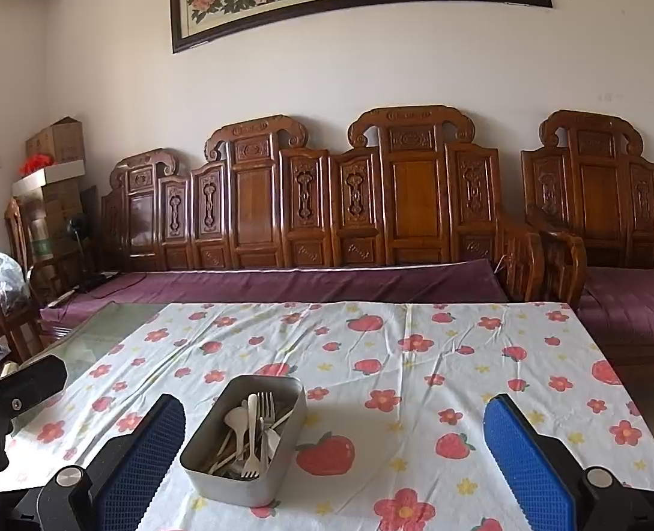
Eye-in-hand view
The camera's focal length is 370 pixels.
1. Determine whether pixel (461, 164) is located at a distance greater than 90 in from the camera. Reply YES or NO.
NO.
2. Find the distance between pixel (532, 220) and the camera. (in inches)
The distance between the lens and pixel (532, 220) is 46.9 in.
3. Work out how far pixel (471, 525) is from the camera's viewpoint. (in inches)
Pixel (471, 525) appears at a camera distance of 12.1 in.
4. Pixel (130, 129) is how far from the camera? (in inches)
Along the camera's viewing axis, pixel (130, 129) is 70.9 in out.
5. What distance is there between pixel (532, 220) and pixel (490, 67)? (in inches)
In the real scene, pixel (532, 220) and pixel (490, 67) are separated by 26.7 in, point to point.
